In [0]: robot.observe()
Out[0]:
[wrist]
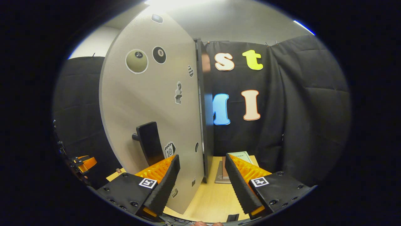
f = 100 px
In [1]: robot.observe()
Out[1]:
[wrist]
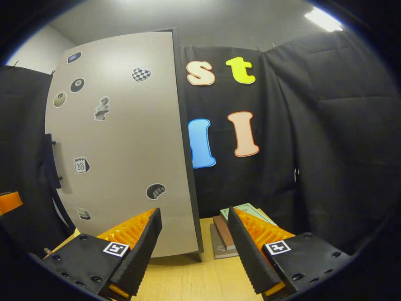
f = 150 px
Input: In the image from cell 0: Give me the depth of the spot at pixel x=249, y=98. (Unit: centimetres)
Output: It's about 80.9 cm away.
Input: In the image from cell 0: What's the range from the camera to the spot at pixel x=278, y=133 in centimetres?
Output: About 70.0 cm.
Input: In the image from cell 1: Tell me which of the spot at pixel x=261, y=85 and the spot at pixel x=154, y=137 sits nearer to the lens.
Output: It's the spot at pixel x=154, y=137.
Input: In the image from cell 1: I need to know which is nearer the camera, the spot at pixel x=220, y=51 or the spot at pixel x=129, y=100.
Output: Should be the spot at pixel x=129, y=100.
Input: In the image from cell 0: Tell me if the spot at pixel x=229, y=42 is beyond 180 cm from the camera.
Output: Nope
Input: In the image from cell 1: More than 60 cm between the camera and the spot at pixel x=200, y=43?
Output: Yep
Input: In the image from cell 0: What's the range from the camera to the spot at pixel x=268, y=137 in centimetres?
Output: Approximately 76.8 cm.
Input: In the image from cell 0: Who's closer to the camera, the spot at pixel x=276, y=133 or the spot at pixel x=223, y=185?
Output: That would be the spot at pixel x=223, y=185.
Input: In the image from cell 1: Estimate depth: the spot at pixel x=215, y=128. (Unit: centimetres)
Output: About 82.4 cm.
